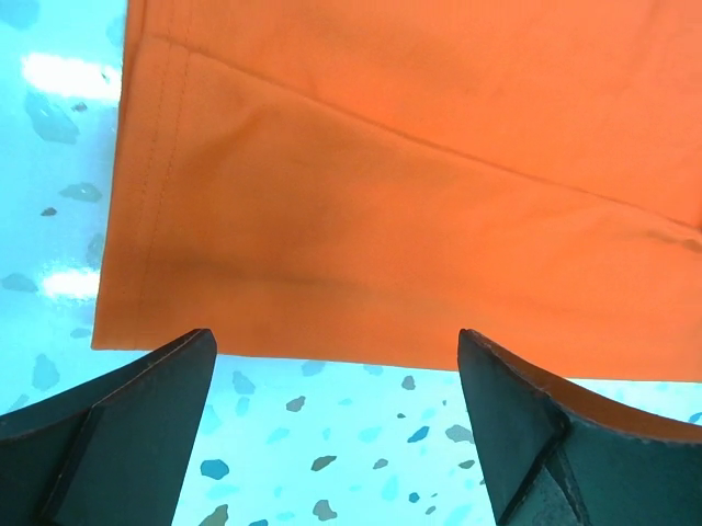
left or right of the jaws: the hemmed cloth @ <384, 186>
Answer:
right
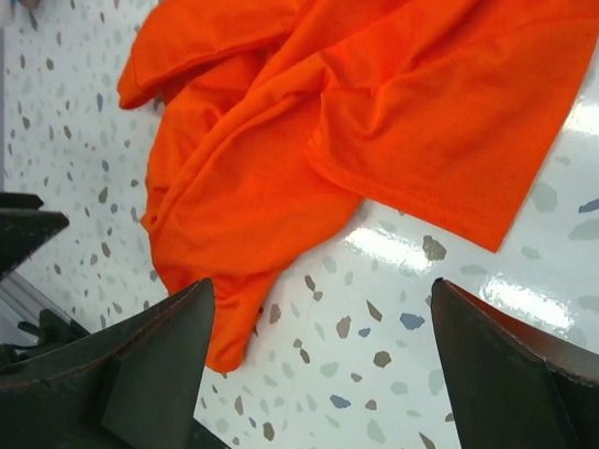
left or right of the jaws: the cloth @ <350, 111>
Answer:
right
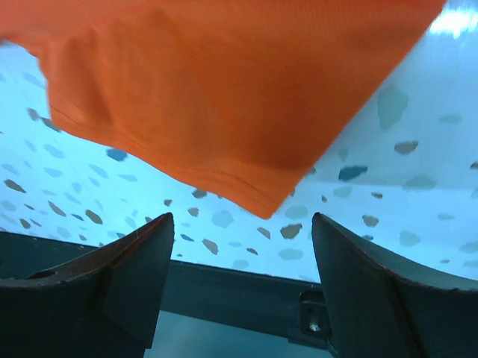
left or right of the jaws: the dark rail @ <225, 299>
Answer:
left
